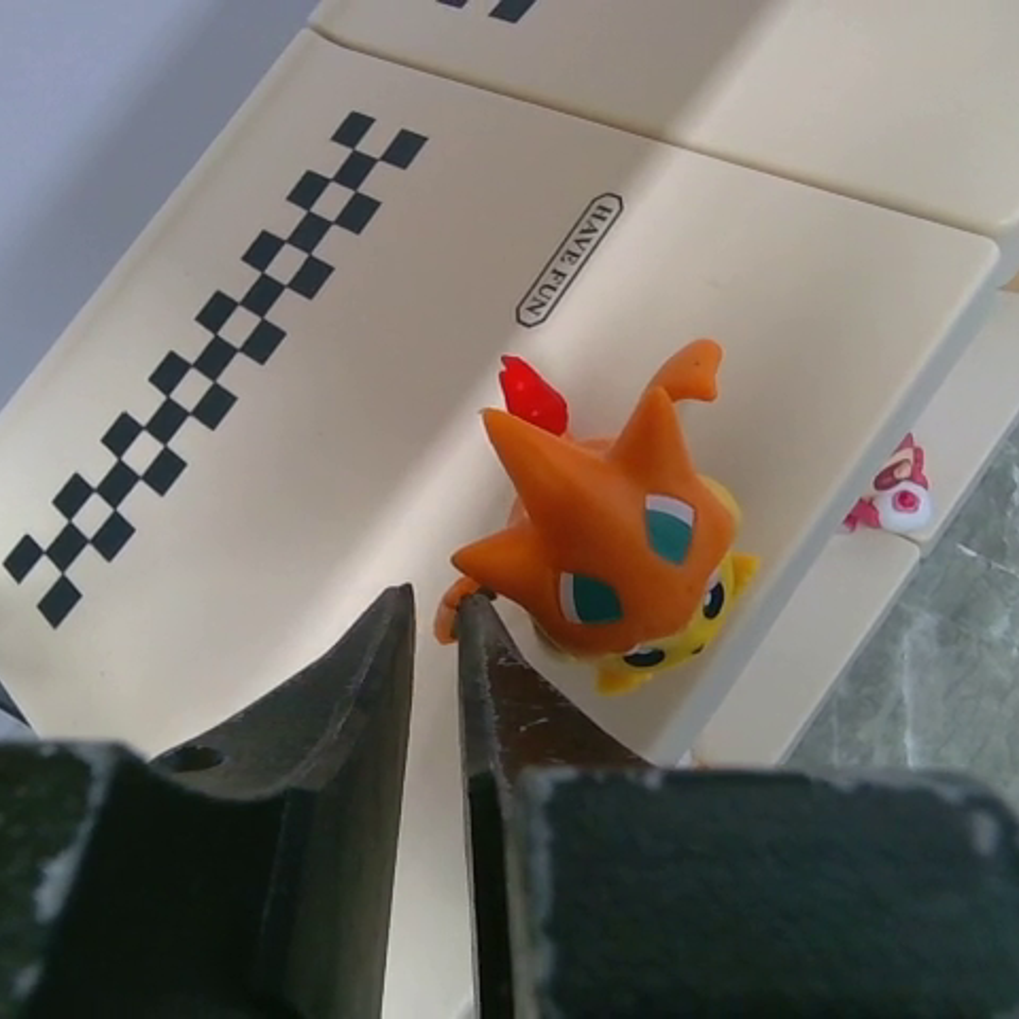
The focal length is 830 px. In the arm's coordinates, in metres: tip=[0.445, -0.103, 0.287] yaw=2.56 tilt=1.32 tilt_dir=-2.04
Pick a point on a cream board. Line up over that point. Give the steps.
Cream board: pixel (347, 468)
Spot straight below the gripper: (515, 662)
Gap right in the picture: about -0.046 m
Gap up in the picture: about 0.056 m
Picture right, in the arm's axes = (cos(yaw), sin(yaw)) = (cos(2.56), sin(2.56)) = (-0.836, 0.549)
Picture up, in the arm's axes = (-sin(yaw), cos(yaw)) = (-0.549, -0.836)
Move = gap right * picture right + gap up * picture up = -0.046 * (-0.836, 0.549) + 0.056 * (-0.549, -0.836) = (0.008, -0.072) m
Goal = tip + move = (0.445, -0.103) + (0.008, -0.072) = (0.453, -0.175) m
Length of the move = sqrt(0.008^2 + (-0.072)^2) = 0.072 m
Lined up before the move (within 0.02 m)? 0.072 >= 0.02, so no
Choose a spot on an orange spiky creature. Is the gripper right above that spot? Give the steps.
Orange spiky creature: pixel (614, 546)
Spot straight below the gripper: (515, 662)
Gap right in the picture: about 0.039 m
Gap up in the picture: about -0.001 m
Picture right, in the arm's axes = (cos(yaw), sin(yaw)) = (cos(2.56), sin(2.56)) = (-0.836, 0.549)
Picture up, in the arm's axes = (-sin(yaw), cos(yaw)) = (-0.549, -0.836)
Move = gap right * picture right + gap up * picture up = 0.039 * (-0.836, 0.549) + (-0.001) * (-0.549, -0.836) = (-0.032, 0.022) m
Goal = tip + move = (0.445, -0.103) + (-0.032, 0.022) = (0.413, -0.081) m
Length of the move = sqrt((-0.032)^2 + 0.022^2) = 0.039 m
Lined up (within 0.02 m)? 0.039 >= 0.02, so no
